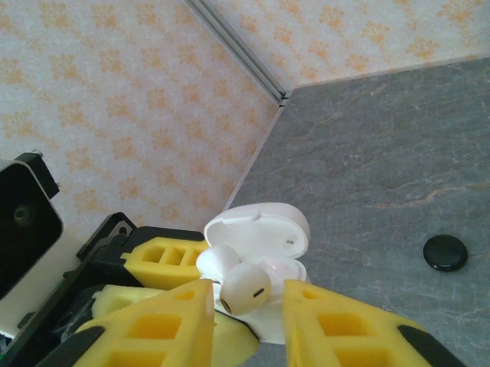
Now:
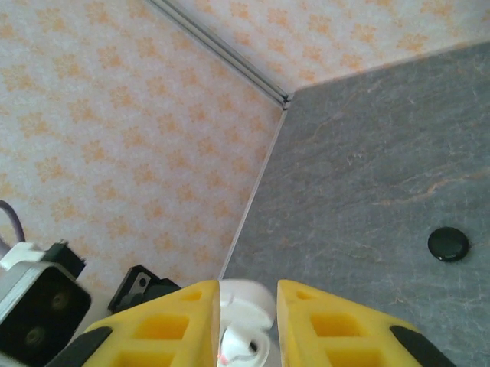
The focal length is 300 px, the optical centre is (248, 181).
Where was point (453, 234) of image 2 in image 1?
[451, 243]
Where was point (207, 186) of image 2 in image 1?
[191, 173]
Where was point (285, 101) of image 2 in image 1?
[283, 98]
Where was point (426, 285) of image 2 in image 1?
[417, 295]
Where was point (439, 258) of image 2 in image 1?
[434, 266]
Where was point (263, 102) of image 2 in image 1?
[260, 95]
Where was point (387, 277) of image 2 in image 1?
[375, 284]
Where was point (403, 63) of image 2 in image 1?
[410, 70]
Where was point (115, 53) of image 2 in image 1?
[111, 13]
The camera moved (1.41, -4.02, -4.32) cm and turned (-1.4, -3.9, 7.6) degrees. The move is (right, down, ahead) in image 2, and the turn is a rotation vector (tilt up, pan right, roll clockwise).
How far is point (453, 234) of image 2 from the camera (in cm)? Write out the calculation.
Match in image 1: (451, 243)
Lens distortion: small
Corrected for the turn = (451, 243) rotated by (1.4, 3.9, -7.6) degrees = (488, 208)
Parallax in x = 488 - 453 = 35 px
Pixels from centre = 488 - 248 = 240 px
Depth = (focal length * move right - pixels from centre * move ahead) / parallax = (300 * 1.41 - 240 * (-4.32)) / 35 = (423 - (-1036.8)) / 35 = 1459.8 / 35 = 41.7 cm
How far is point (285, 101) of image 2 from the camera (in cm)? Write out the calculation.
Match in image 1: (283, 98)
Lens distortion: small
Corrected for the turn = (283, 98) rotated by (1.4, 3.9, -7.6) degrees = (292, 84)
Parallax in y = 84 - 101 = -17 px
Pixels from centre = 84 - 181 = -97 px
Depth = (focal length * move down - pixels from centre * move ahead) / parallax = (300 * (-4.02) - (-97) * (-4.32)) / (-17) = (-1206 - 419.04) / (-17) = -1625.04 / (-17) = 95.6 cm
